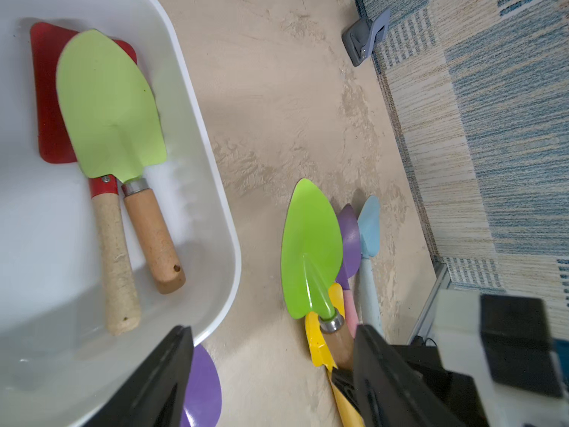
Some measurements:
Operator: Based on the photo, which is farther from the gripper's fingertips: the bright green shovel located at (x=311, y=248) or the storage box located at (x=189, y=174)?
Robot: the storage box
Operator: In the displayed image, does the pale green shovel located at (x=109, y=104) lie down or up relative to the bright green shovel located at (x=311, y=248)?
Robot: up
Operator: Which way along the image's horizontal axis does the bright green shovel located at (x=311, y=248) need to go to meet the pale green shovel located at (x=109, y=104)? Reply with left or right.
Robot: left
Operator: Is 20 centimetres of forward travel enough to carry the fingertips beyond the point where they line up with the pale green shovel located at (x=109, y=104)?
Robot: yes
